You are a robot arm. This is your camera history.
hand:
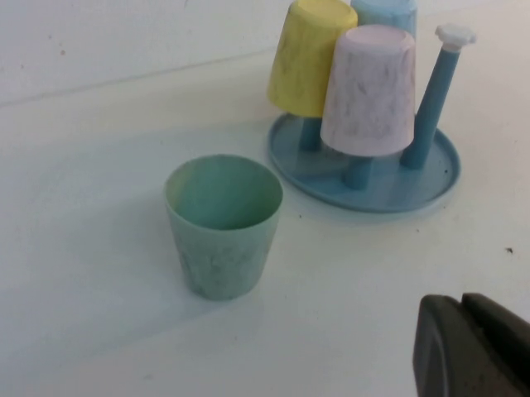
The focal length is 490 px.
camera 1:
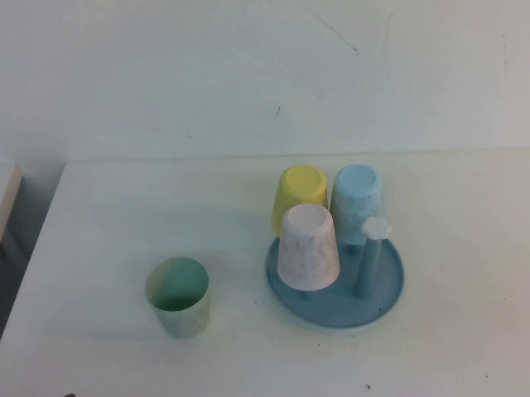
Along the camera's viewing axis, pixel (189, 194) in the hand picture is 33.5 centimeters out.
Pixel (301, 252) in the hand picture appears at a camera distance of 38.8 centimeters.
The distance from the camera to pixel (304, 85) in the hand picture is 41.4 centimeters.
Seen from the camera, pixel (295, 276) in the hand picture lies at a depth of 36.9 centimeters.
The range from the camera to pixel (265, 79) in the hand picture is 59.5 centimeters.
